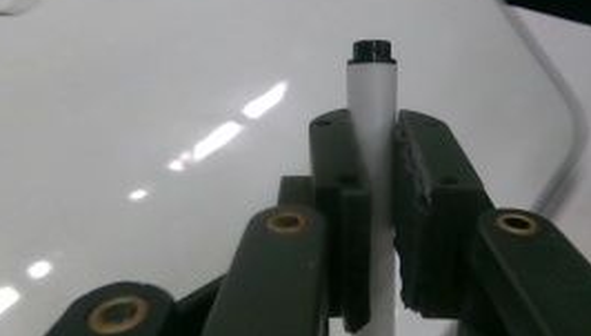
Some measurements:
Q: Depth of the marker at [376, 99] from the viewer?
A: Approximately 107 millimeters
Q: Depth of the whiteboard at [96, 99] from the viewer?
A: Approximately 201 millimeters
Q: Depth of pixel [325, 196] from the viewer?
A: Approximately 86 millimeters
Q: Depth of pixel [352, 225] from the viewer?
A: Approximately 83 millimeters
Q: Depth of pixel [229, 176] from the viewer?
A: Approximately 211 millimeters
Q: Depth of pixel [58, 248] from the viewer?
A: Approximately 180 millimeters
